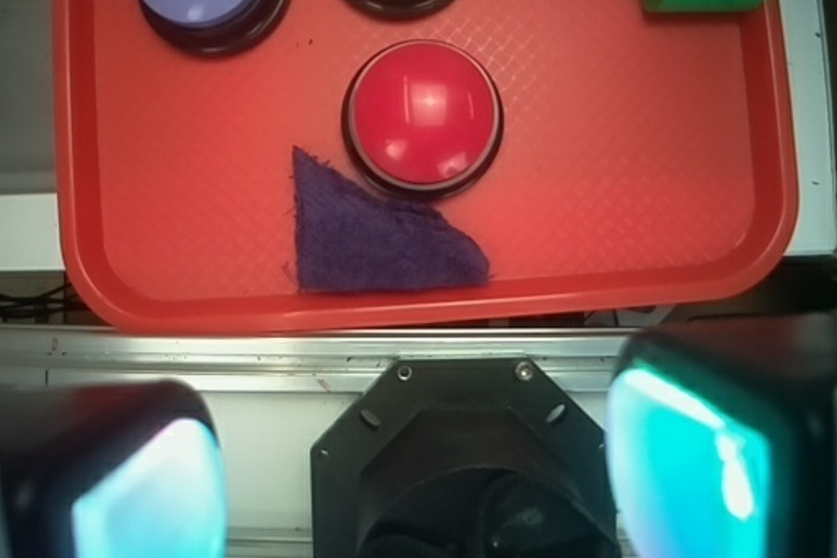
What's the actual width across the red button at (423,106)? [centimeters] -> around 8.2 cm
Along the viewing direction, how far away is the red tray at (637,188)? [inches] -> around 12.0 in
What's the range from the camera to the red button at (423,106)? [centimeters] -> around 27.2 cm
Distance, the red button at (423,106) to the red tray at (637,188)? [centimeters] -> around 13.2 cm
